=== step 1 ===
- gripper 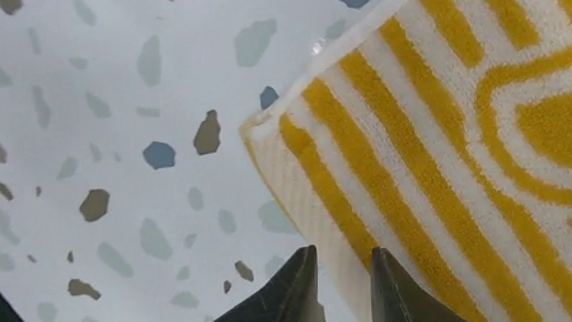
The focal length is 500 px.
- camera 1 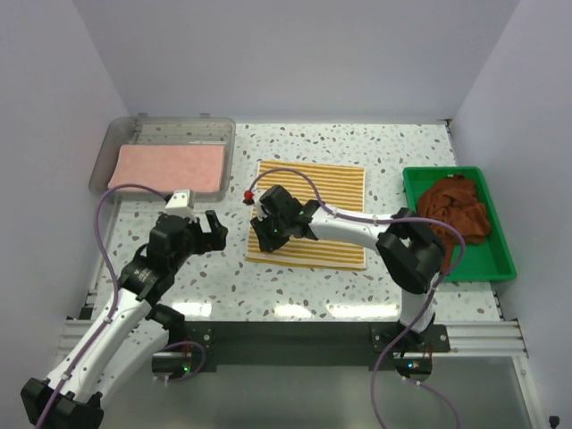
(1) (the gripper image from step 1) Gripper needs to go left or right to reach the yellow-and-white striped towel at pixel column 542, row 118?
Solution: Right.
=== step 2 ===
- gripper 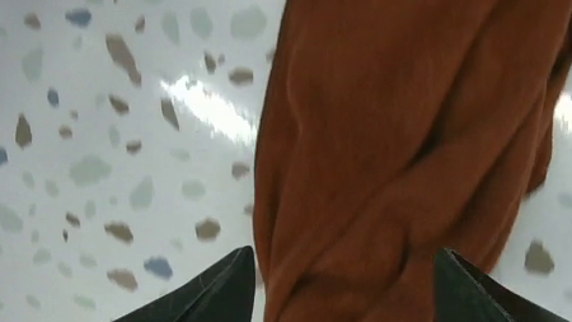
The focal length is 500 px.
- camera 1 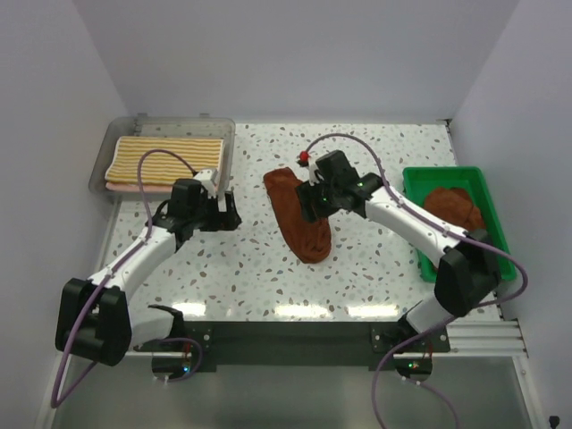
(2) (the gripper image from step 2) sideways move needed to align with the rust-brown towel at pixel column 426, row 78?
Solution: Right 3.6 cm.
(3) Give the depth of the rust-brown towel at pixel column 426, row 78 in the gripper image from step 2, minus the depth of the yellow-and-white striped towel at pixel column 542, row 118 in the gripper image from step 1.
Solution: 6.5 cm.
